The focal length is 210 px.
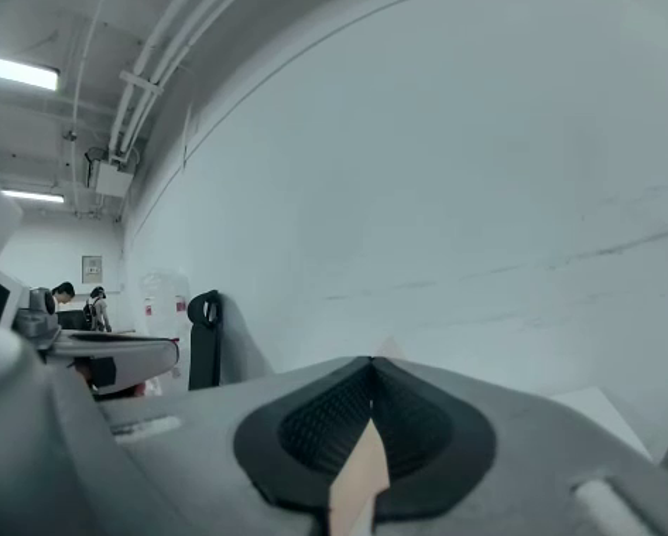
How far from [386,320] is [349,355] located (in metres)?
0.17

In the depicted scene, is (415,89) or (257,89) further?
(257,89)

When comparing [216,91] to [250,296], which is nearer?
[250,296]

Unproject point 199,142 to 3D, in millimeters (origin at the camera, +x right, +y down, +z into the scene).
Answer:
(-1000, -865, 1294)

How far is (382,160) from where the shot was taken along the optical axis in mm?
540

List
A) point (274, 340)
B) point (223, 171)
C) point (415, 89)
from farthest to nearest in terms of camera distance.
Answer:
point (223, 171) → point (274, 340) → point (415, 89)

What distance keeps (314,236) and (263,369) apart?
2.008 feet

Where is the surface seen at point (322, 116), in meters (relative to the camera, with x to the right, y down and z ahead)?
(-0.058, -0.538, 0.661)

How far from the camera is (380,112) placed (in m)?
0.54

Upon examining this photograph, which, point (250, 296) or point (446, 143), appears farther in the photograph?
point (250, 296)

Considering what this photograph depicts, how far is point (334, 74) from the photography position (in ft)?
2.08

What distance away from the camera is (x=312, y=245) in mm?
687

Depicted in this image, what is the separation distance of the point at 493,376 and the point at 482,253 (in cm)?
29.6

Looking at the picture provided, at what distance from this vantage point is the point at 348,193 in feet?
1.99

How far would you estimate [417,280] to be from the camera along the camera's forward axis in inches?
19.58

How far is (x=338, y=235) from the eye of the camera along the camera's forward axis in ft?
2.07

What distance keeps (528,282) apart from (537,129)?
37.1cm

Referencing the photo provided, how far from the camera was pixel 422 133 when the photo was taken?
1.533 feet

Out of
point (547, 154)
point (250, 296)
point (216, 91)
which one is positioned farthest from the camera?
point (216, 91)

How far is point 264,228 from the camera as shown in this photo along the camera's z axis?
0.83 m

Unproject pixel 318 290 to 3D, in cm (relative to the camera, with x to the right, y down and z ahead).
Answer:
(-5.0, 7.2, 67.9)

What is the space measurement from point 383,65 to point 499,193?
1.895 feet

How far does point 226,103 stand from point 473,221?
1556mm
